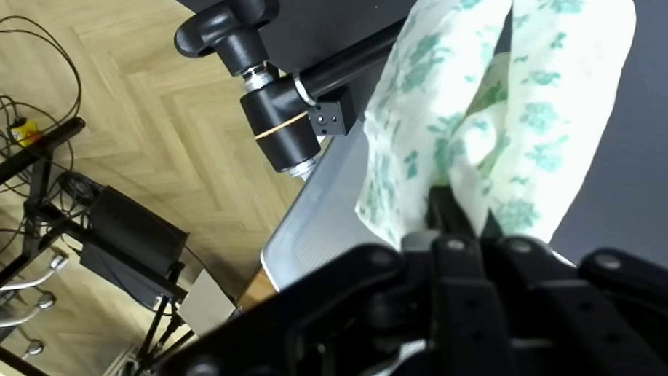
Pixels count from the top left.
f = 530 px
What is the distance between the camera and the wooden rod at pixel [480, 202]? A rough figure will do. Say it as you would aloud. Can't see any wooden rod
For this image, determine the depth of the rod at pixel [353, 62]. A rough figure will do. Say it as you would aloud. Fourteen inches
